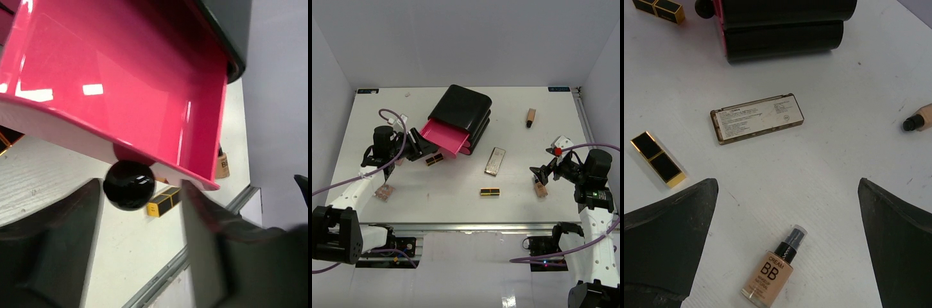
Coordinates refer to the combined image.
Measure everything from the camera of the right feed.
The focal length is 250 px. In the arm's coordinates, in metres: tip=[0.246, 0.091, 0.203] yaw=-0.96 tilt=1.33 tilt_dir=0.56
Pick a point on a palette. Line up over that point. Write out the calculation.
Palette: pixel (757, 118)
Where the gripper would land: (762, 232)
Error right in the image ≈ -0.020 m
Error up in the image ≈ 0.157 m
Image right, in the arm's axes = (cos(yaw), sin(yaw)) = (cos(-0.96), sin(-0.96)) = (0.574, -0.819)
Image up, in the arm's axes = (-sin(yaw), cos(yaw)) = (0.819, 0.574)
Move = error right * image right + error up * image up = -0.020 * (0.574, -0.819) + 0.157 * (0.819, 0.574) = (0.117, 0.106) m
New position = tip + move = (0.246, 0.091) + (0.117, 0.106) = (0.363, 0.197) m
Distance to move = sqrt(0.117^2 + 0.106^2) = 0.158 m
Lined up already (within 0.02 m)? 0.158 >= 0.02, so no
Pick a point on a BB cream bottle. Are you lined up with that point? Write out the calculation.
BB cream bottle: pixel (769, 272)
Where the gripper would land: (762, 232)
Error right in the image ≈ 0.008 m
Error up in the image ≈ -0.047 m
Image right, in the arm's axes = (cos(yaw), sin(yaw)) = (cos(-0.96), sin(-0.96)) = (0.574, -0.819)
Image up, in the arm's axes = (-sin(yaw), cos(yaw)) = (0.819, 0.574)
Move = error right * image right + error up * image up = 0.008 * (0.574, -0.819) + (-0.047) * (0.819, 0.574) = (-0.034, -0.034) m
New position = tip + move = (0.246, 0.091) + (-0.034, -0.034) = (0.212, 0.057) m
Distance to move = sqrt((-0.034)^2 + (-0.034)^2) = 0.048 m
Lined up (within 0.02 m)? 0.048 >= 0.02, so no
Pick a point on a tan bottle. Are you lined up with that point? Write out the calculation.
Tan bottle: pixel (930, 114)
Where the gripper would land: (762, 232)
Error right in the image ≈ 0.252 m
Error up in the image ≈ 0.187 m
Image right, in the arm's axes = (cos(yaw), sin(yaw)) = (cos(-0.96), sin(-0.96)) = (0.574, -0.819)
Image up, in the arm's axes = (-sin(yaw), cos(yaw)) = (0.819, 0.574)
Move = error right * image right + error up * image up = 0.252 * (0.574, -0.819) + 0.187 * (0.819, 0.574) = (0.298, -0.099) m
New position = tip + move = (0.246, 0.091) + (0.298, -0.099) = (0.544, -0.008) m
Distance to move = sqrt(0.298^2 + (-0.099)^2) = 0.314 m
Lined up (within 0.02 m)? 0.314 >= 0.02, so no
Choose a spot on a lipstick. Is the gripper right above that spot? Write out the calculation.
Lipstick: pixel (656, 159)
Where the gripper would land: (762, 232)
Error right in the image ≈ -0.135 m
Error up in the image ≈ 0.079 m
Image right, in the arm's axes = (cos(yaw), sin(yaw)) = (cos(-0.96), sin(-0.96)) = (0.574, -0.819)
Image up, in the arm's axes = (-sin(yaw), cos(yaw)) = (0.819, 0.574)
Move = error right * image right + error up * image up = -0.135 * (0.574, -0.819) + 0.079 * (0.819, 0.574) = (-0.013, 0.156) m
New position = tip + move = (0.246, 0.091) + (-0.013, 0.156) = (0.233, 0.247) m
Distance to move = sqrt((-0.013)^2 + 0.156^2) = 0.157 m
Lined up (within 0.02 m)? 0.157 >= 0.02, so no
